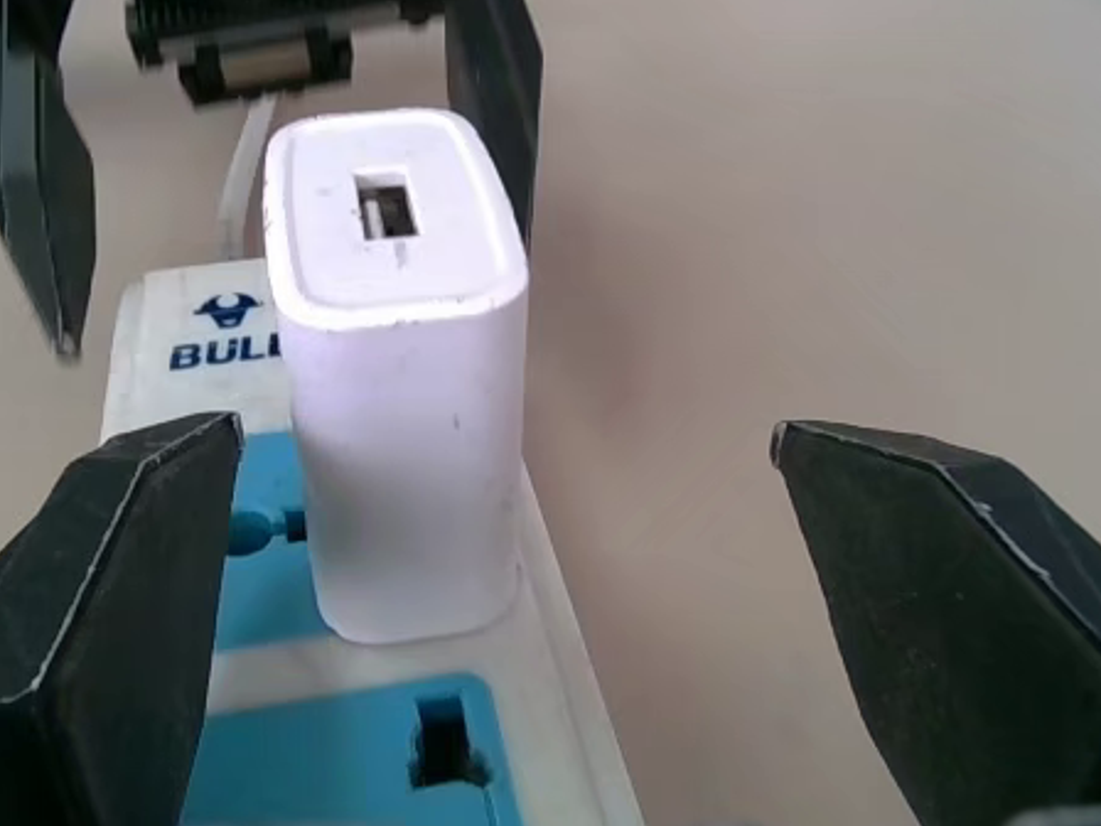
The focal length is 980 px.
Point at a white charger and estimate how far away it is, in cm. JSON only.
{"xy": [389, 369], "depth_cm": 8.8}
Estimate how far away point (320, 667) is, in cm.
10.3
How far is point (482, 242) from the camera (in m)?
0.094
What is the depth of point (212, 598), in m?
0.103
